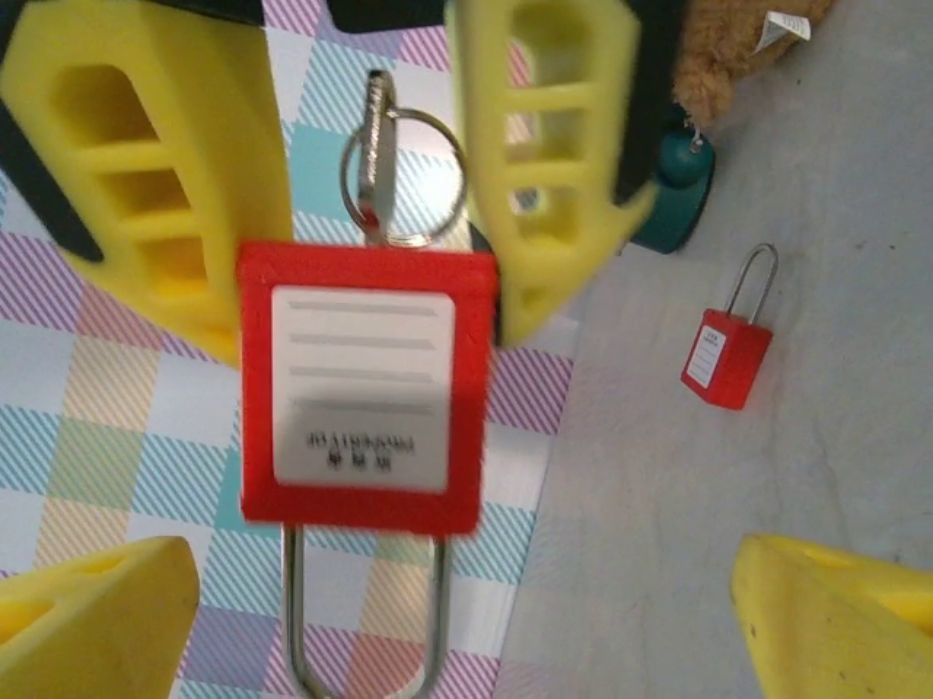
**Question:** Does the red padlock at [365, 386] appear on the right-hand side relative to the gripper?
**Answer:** No

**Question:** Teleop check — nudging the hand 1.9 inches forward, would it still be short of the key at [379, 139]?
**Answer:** No

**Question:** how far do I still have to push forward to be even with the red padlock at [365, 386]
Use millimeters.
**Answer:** 6

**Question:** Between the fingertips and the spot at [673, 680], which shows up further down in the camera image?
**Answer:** The spot at [673, 680]

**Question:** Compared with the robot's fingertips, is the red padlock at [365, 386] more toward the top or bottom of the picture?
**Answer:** Top

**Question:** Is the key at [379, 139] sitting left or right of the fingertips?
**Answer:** left

